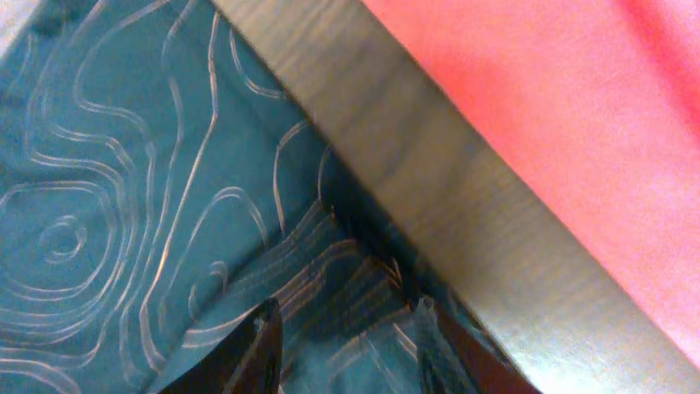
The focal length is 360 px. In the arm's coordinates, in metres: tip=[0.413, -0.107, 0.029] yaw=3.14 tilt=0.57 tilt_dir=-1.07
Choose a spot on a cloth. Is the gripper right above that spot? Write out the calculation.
Cloth: at (567, 76)
Spot straight below the gripper: (379, 293)
Error right in the picture ≈ 0.064 m
Error up in the picture ≈ 0.075 m
Picture right, in the arm's axes = (cos(yaw), sin(yaw)) = (cos(3.14), sin(3.14)) = (-1.000, 0.002)
Picture up, in the arm's axes = (-sin(yaw), cos(yaw)) = (-0.002, -1.000)
Move = error right × picture right + error up × picture up = 0.064 × (-1.000, 0.002) + 0.075 × (-0.002, -1.000) = (-0.064, -0.075) m
Target = tip + move = (0.413, -0.107) + (-0.064, -0.075) = (0.349, -0.182) m
Distance to move = √((-0.064)² + (-0.075)²) = 0.099 m
Lined up (within 0.02 m)? 0.099 ≥ 0.02, so no
